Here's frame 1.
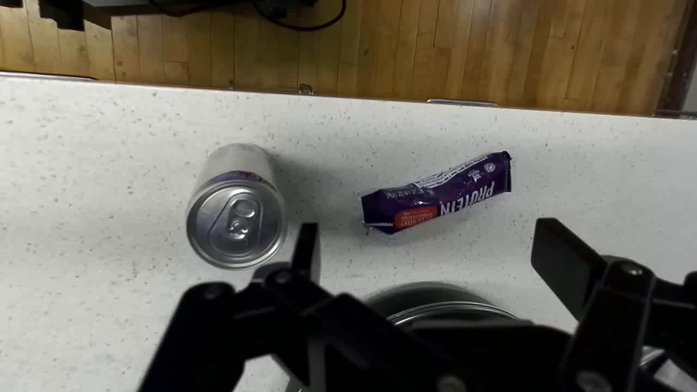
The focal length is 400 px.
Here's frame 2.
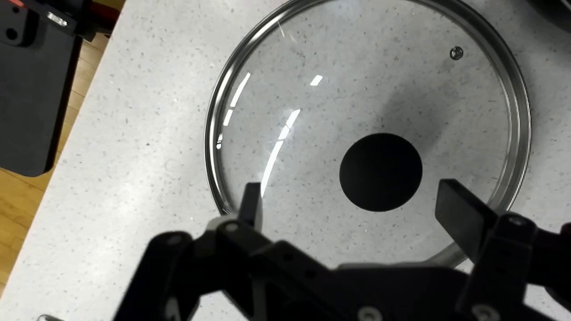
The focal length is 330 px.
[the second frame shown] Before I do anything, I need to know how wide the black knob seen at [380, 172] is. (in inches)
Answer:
2.3 in
